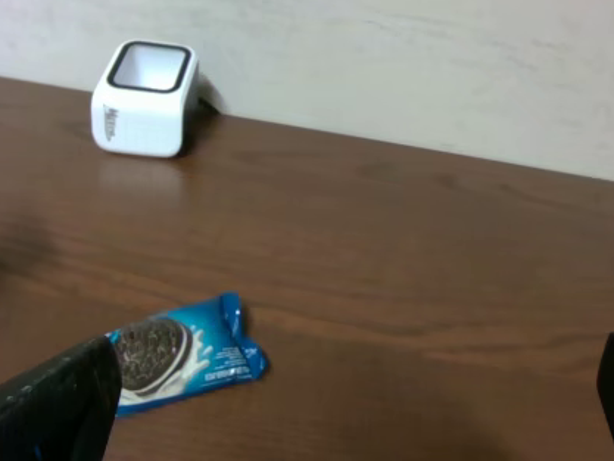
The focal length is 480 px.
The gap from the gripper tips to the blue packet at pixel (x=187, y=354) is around 7.4 inches.
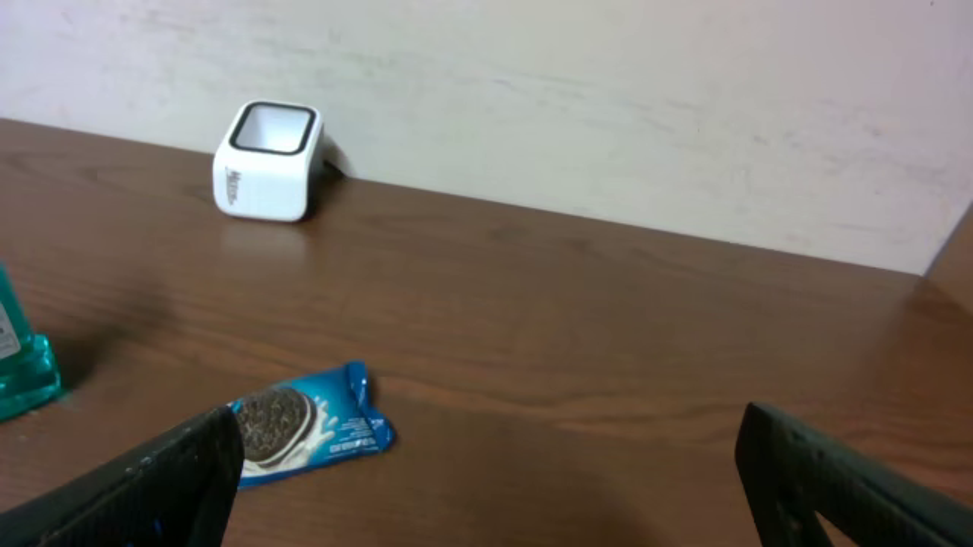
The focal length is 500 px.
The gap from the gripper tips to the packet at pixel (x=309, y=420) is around 7.4 inches.
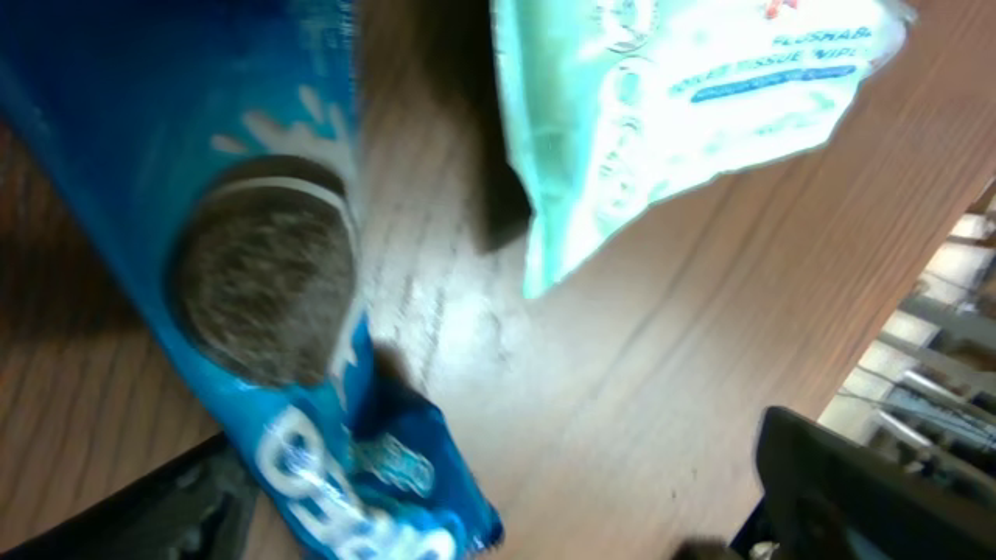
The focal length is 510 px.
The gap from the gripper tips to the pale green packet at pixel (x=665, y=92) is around 3.6 inches.
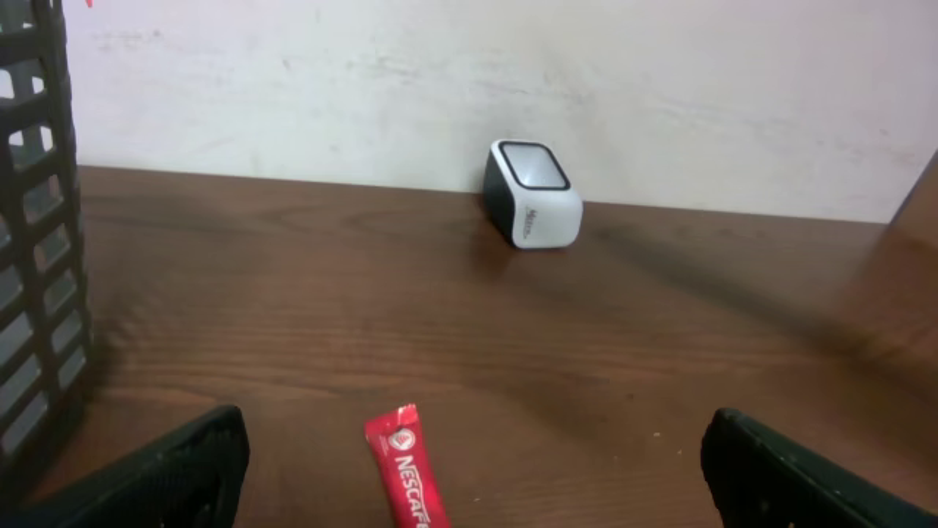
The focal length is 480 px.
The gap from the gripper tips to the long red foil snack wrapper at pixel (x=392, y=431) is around 8.2 inches.
